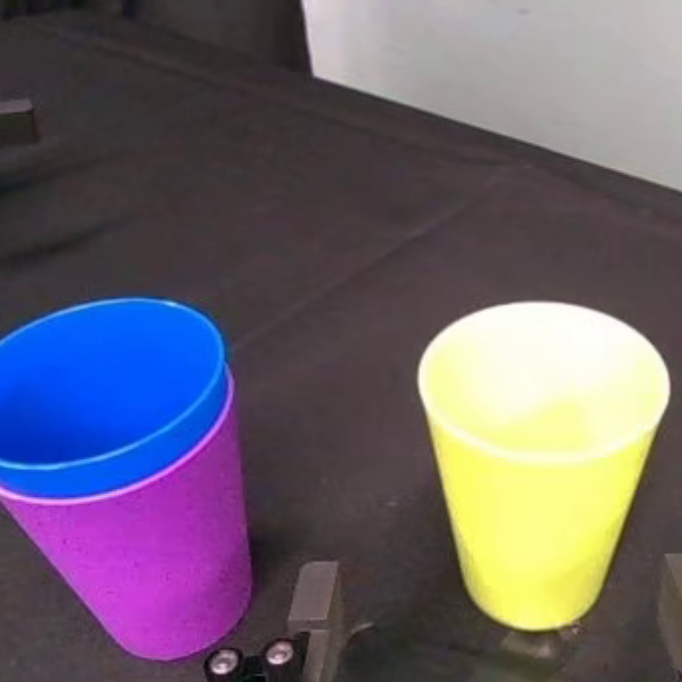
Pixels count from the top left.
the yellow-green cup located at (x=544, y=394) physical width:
5 centimetres.
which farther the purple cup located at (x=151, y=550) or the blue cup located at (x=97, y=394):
The blue cup.
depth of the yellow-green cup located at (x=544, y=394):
24 centimetres.
